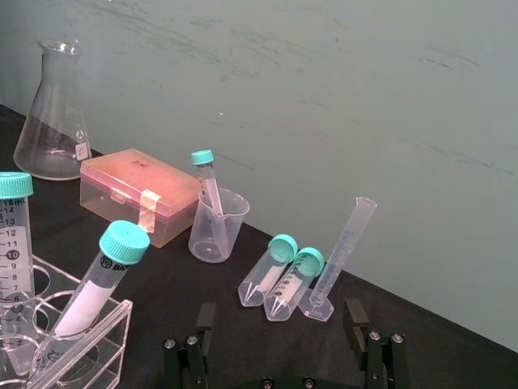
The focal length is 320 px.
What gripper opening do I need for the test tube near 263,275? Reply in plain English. 2.9 centimetres or so.
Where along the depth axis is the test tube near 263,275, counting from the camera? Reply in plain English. Somewhere near 34.7 centimetres.
